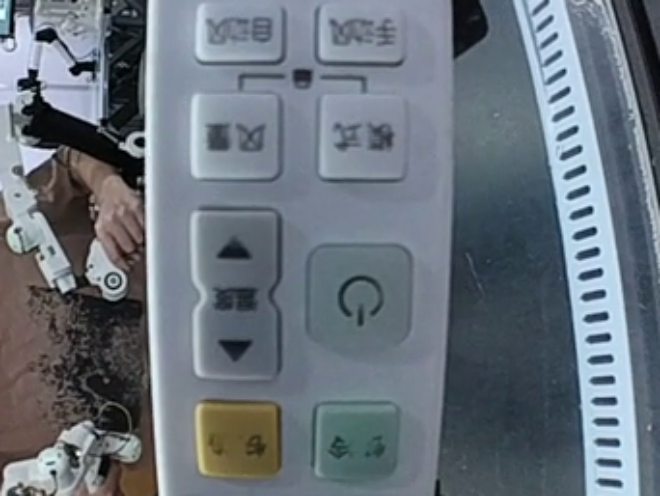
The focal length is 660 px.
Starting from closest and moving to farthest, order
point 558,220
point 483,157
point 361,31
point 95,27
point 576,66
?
point 361,31 < point 576,66 < point 558,220 < point 483,157 < point 95,27

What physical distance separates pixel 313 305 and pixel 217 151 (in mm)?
21

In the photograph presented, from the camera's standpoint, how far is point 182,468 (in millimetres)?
78

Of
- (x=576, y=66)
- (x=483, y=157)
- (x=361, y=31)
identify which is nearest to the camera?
(x=361, y=31)

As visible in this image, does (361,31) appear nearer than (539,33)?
Yes

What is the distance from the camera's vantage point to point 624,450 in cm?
30.1

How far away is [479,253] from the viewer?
0.413 m

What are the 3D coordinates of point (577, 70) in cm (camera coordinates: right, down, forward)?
(13.2, -9.1, 32.4)

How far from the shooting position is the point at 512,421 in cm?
38.4

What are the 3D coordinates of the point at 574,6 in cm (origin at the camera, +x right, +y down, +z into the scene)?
(13.2, -12.6, 32.1)

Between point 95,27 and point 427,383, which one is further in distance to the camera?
point 95,27

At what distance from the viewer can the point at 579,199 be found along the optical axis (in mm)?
330

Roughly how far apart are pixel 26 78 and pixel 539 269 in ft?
11.575

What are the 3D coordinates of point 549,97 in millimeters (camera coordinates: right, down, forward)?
(122, -82, 347)

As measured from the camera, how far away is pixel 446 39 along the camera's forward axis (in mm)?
72

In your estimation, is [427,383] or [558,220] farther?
[558,220]

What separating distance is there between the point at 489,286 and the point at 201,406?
34.8 cm

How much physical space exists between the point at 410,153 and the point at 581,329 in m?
0.291

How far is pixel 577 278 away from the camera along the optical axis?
1.092ft

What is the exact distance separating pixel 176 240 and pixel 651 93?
0.916 ft

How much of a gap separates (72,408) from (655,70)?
91.8 centimetres

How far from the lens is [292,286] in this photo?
0.075 m

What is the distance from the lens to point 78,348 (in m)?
0.962
